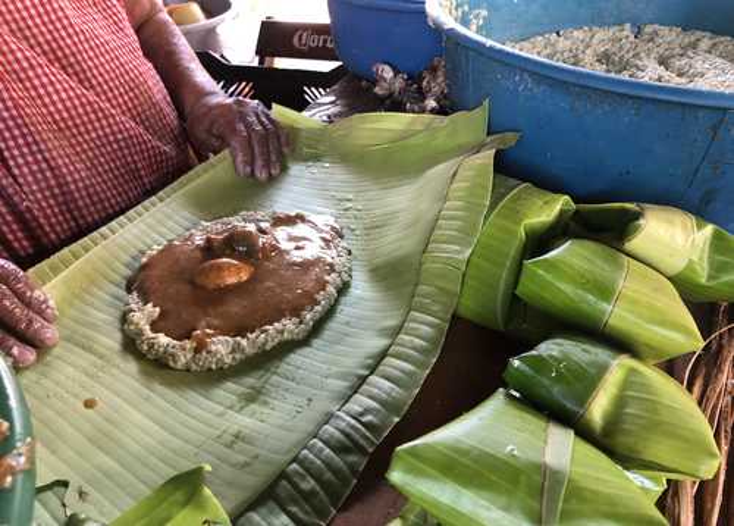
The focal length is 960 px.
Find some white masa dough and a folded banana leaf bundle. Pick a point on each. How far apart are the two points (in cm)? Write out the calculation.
White masa dough: pixel (231, 344), depth ≈ 90.4 cm
Folded banana leaf bundle: pixel (618, 406), depth ≈ 77.1 cm
Gap in the image plane ≈ 33.4 cm
Depth gap = 90.4 - 77.1 = 13.3 cm
Straight-line distance = √(gap in the image plane² + depth gap²) = √(33.4² + 13.3²) = 36.0 cm
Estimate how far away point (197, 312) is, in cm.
94.2
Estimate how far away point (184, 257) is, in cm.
100.3
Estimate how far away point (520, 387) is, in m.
0.79
